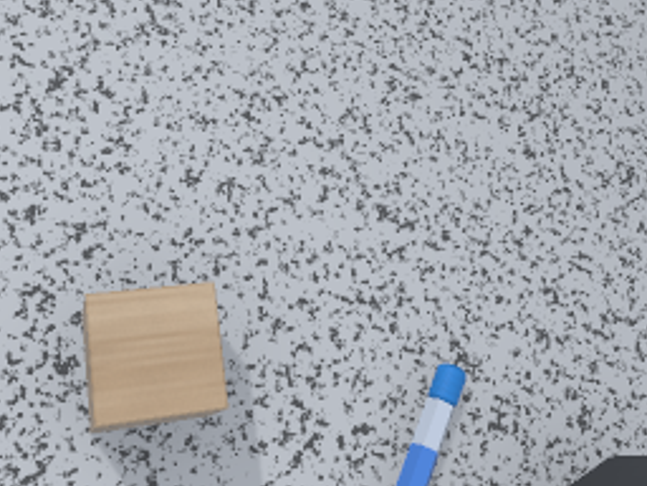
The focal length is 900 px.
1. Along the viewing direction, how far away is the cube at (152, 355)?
The cube at (152, 355) sits about 20.0 cm away.
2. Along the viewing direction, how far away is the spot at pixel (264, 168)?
The spot at pixel (264, 168) sits about 24.8 cm away.
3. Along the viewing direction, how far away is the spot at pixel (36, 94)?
The spot at pixel (36, 94) sits about 23.6 cm away.
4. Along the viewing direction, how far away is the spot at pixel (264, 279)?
The spot at pixel (264, 279) sits about 24.1 cm away.
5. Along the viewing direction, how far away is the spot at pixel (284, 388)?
The spot at pixel (284, 388) sits about 23.5 cm away.
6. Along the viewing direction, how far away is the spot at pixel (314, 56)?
The spot at pixel (314, 56) sits about 26.0 cm away.
